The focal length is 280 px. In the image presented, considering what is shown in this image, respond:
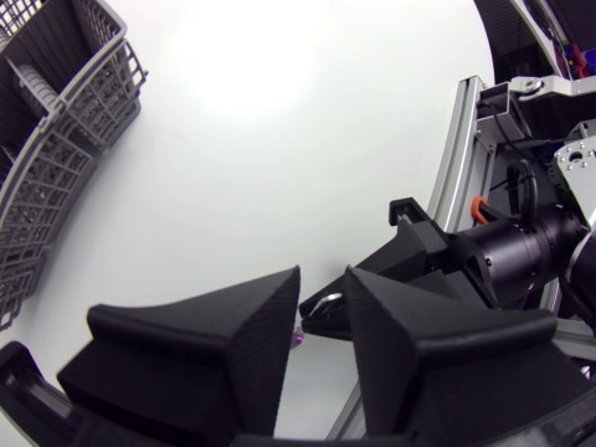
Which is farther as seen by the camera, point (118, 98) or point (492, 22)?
point (492, 22)

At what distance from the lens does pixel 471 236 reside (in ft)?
0.46

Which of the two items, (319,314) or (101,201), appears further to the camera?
(101,201)

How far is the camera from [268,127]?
0.25 m

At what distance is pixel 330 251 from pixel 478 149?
254 millimetres

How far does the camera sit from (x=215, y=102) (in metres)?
0.23

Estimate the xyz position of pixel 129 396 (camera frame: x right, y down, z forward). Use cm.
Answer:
(-2.8, 2.9, 3.3)

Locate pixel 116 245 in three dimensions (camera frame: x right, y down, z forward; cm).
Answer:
(-15.5, 2.1, 20.3)

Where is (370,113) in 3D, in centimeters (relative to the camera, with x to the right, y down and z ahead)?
(8.2, -12.5, 29.5)

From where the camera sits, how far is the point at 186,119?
22.2cm

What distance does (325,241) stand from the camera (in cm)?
27.8

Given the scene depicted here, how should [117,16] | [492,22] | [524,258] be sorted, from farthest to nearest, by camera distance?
[492,22] > [524,258] > [117,16]

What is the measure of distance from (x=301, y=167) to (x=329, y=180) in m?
0.03

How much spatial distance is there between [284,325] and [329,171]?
8.30 inches

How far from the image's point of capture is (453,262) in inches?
5.67

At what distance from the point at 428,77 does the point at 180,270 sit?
399 millimetres

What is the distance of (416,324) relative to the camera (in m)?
0.05

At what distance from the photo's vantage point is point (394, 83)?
0.31 metres

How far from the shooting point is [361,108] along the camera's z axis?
29.0 centimetres

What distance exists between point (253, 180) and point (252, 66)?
0.11 meters

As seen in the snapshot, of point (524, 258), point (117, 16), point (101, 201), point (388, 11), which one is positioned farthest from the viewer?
point (388, 11)

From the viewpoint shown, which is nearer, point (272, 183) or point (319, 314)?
point (319, 314)

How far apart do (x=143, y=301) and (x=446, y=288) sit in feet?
0.75
